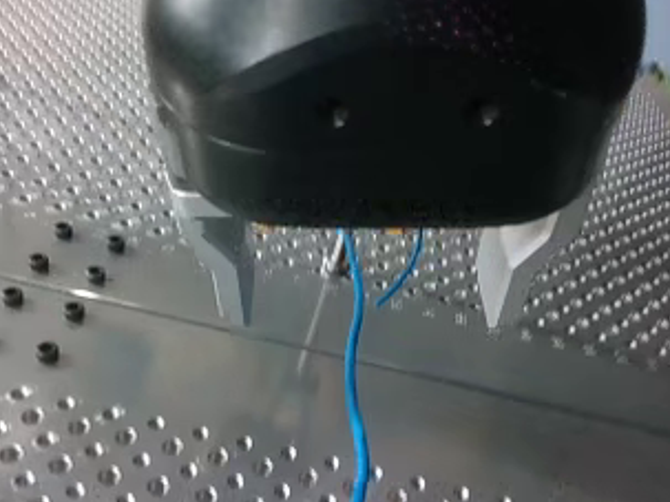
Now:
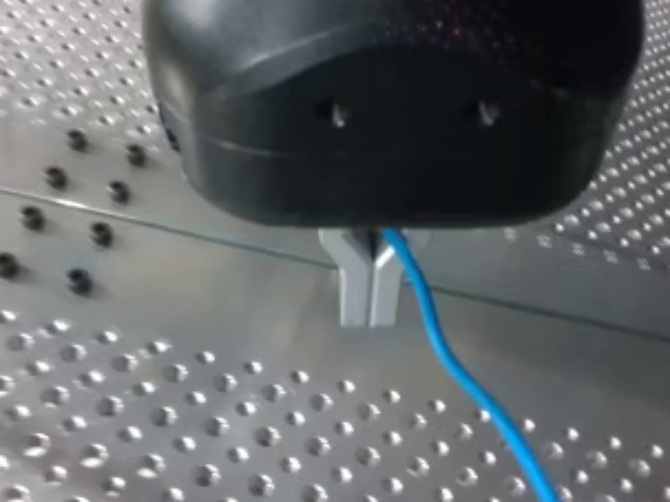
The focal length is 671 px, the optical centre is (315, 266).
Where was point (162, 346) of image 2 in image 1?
[116, 413]
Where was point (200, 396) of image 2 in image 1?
[149, 460]
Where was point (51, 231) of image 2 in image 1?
[29, 309]
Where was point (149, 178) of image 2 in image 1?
[126, 264]
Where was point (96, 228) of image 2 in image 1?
[70, 307]
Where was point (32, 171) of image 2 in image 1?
[18, 257]
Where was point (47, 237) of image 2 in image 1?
[24, 314]
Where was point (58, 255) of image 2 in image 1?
[32, 330]
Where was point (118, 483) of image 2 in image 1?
out of view
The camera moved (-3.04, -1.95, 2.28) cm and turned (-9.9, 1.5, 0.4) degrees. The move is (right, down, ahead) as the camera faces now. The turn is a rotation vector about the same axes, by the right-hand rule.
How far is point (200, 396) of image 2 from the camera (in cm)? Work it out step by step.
Same point in image 1: (149, 460)
Lens distortion: small
Corrected for the turn = (149, 460) rotated by (9.9, -1.5, -0.4) degrees = (137, 341)
Disparity in x = 137 - 200 = -63 px
Pixels from centre = 137 - 315 = -178 px
Depth = (focal length * move right - pixels from centre * move ahead) / disparity = (671 * (-3.04) - (-178) * 2.28) / (-63) = (-2039.84 - (-405.84)) / (-63) = -1634 / (-63) = 25.9 cm
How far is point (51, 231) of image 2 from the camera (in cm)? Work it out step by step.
Same point in image 1: (29, 309)
Lens distortion: small
Corrected for the turn = (29, 309) rotated by (9.9, -1.5, -0.4) degrees = (7, 195)
Disparity in x = 7 - 51 = -44 px
Pixels from centre = 7 - 315 = -308 px
Depth = (focal length * move right - pixels from centre * move ahead) / disparity = (671 * (-3.04) - (-308) * 2.28) / (-44) = (-2039.84 - (-702.24)) / (-44) = -1337.6 / (-44) = 30.4 cm
